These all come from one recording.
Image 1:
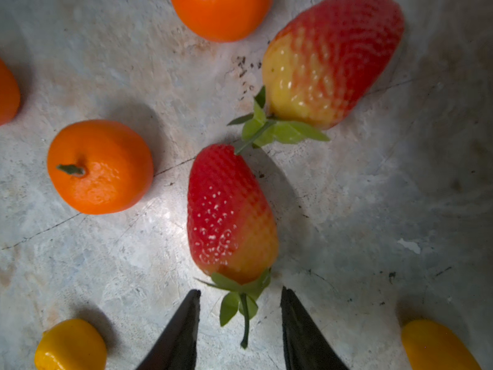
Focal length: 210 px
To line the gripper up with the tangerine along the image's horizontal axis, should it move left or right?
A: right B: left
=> B
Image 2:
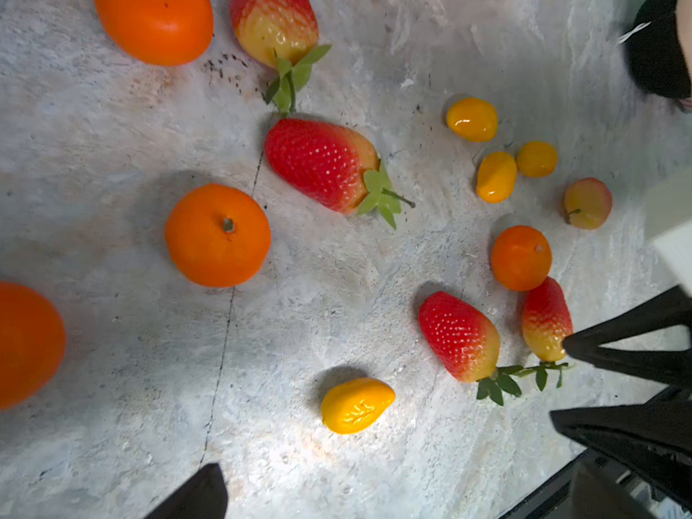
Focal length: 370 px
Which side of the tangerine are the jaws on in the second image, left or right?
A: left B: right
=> B
